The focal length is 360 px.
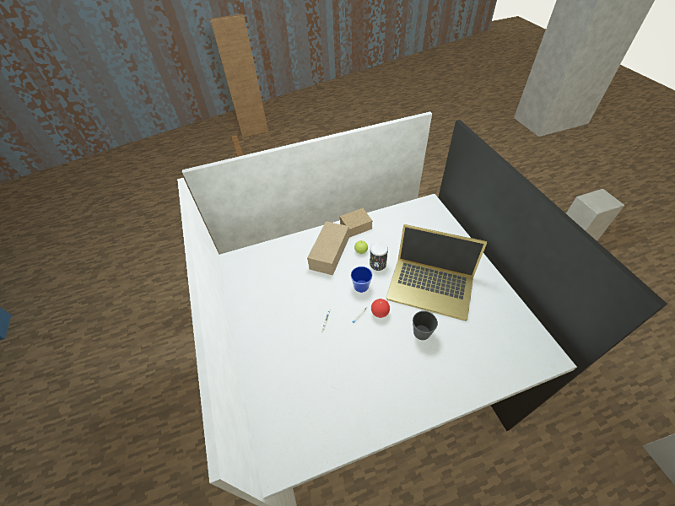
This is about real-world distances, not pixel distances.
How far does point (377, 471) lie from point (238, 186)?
5.107 feet

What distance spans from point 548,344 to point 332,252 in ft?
2.876

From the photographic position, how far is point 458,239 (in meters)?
1.377

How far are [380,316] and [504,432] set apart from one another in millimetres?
1157

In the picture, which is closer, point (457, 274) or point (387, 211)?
point (457, 274)

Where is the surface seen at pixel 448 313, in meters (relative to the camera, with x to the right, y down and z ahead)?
(0.427, 0.232, 1.377)

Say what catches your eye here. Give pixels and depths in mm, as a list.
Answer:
- cup [423,325]: 1354 mm
- box [328,248]: 1521 mm
- laptop [435,271]: 1504 mm

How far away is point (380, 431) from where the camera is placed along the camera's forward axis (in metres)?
1.131

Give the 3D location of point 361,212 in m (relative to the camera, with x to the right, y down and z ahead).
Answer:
(0.113, -0.193, 1.689)

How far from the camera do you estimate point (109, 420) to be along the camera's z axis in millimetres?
2026

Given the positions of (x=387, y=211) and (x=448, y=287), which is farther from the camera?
(x=387, y=211)

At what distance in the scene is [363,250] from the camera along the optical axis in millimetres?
1561

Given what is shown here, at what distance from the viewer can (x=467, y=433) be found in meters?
1.909

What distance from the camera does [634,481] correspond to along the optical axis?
1742 mm

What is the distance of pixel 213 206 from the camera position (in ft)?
5.328

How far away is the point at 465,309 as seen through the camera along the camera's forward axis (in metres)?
1.383

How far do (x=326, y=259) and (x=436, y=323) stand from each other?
504 mm

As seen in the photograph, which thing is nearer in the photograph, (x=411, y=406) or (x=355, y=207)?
(x=411, y=406)
